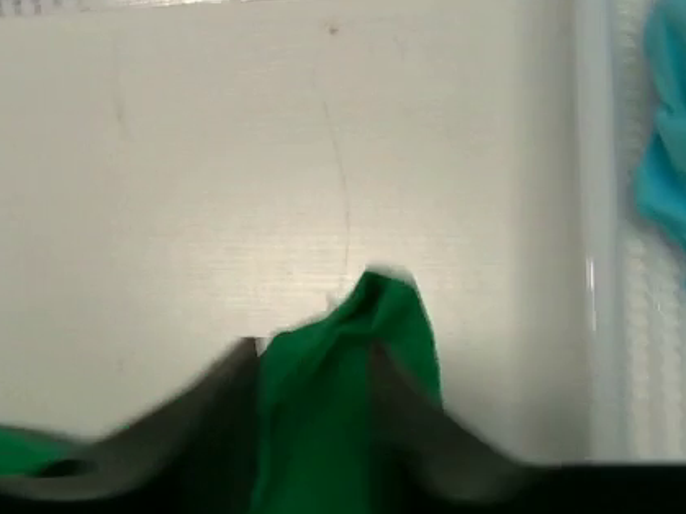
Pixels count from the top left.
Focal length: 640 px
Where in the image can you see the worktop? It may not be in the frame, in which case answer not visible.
(141, 157)
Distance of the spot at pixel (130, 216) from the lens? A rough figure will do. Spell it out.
Three hundred sixty-six millimetres.
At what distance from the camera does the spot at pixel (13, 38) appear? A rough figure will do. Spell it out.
Three hundred eighty-eight millimetres.
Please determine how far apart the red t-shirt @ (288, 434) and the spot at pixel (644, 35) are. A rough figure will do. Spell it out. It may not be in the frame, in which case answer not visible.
not visible
